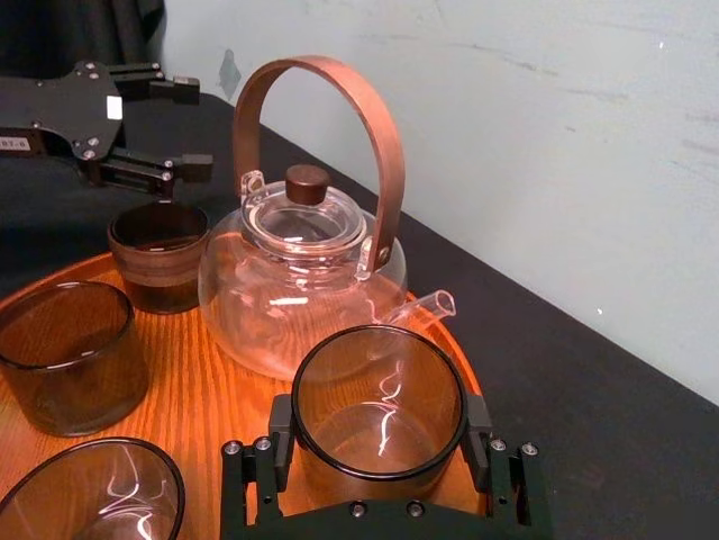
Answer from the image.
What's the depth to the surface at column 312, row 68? Estimated at 22.1 cm.
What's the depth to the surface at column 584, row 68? Estimated at 32.6 cm.
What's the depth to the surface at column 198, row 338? Estimated at 31.3 cm.
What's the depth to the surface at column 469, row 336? Estimated at 35.3 cm.
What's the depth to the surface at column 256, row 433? Estimated at 25.8 cm.
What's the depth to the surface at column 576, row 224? Estimated at 37.0 cm.
